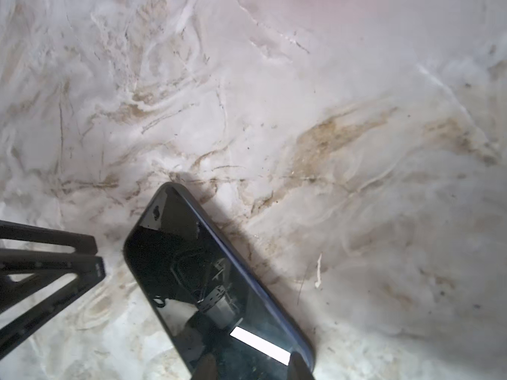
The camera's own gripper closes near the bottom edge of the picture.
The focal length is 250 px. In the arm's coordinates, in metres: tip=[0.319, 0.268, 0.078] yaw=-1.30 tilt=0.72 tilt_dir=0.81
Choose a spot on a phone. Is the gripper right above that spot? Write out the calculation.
Phone: at (220, 315)
Where the gripper would land: (287, 330)
Offset right in the picture ≈ -0.041 m
Offset up in the picture ≈ 0.005 m
Picture right, in the arm's axes = (cos(yaw), sin(yaw)) = (cos(-1.30), sin(-1.30)) = (0.267, -0.964)
Picture up, in the arm's axes = (-sin(yaw), cos(yaw)) = (0.964, 0.267)
Move = offset right × picture right + offset up × picture up = -0.041 × (0.267, -0.964) + 0.005 × (0.964, 0.267) = (-0.006, 0.041) m
New position = tip + move = (0.319, 0.268) + (-0.006, 0.041) = (0.313, 0.309) m
Distance to move = √((-0.006)² + 0.041²) = 0.041 m
Lined up (within 0.02 m)? 0.041 ≥ 0.02, so no
